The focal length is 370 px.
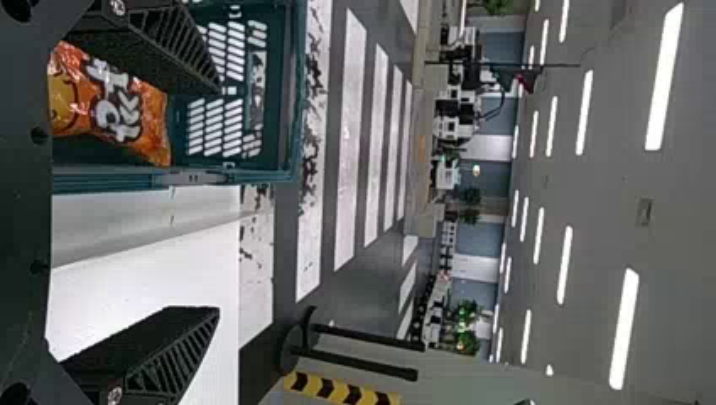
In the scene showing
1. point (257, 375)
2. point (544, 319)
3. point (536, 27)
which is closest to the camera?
point (257, 375)

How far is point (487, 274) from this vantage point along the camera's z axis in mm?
14662

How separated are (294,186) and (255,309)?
0.802 metres

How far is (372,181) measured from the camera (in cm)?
420.9

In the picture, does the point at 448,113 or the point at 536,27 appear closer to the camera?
the point at 448,113

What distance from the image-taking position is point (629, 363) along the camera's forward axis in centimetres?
342.1

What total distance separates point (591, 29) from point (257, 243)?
20.531 ft

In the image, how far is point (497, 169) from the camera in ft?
46.688

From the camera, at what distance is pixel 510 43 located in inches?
535.03

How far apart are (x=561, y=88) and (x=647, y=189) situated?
15.269ft

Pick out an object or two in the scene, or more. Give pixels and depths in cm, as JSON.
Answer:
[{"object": "orange bag", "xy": [127, 108], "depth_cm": 30.9}]

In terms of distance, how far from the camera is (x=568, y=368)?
5138 mm

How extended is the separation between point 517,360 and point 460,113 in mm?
6177

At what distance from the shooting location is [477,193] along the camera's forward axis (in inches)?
569.98

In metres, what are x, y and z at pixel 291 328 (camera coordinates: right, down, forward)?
(-0.464, 0.887, 2.539)

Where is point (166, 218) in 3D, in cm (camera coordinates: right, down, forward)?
(-23.4, 2.2, 44.5)

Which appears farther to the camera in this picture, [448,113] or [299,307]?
[448,113]

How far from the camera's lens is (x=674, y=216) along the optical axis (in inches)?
115.72
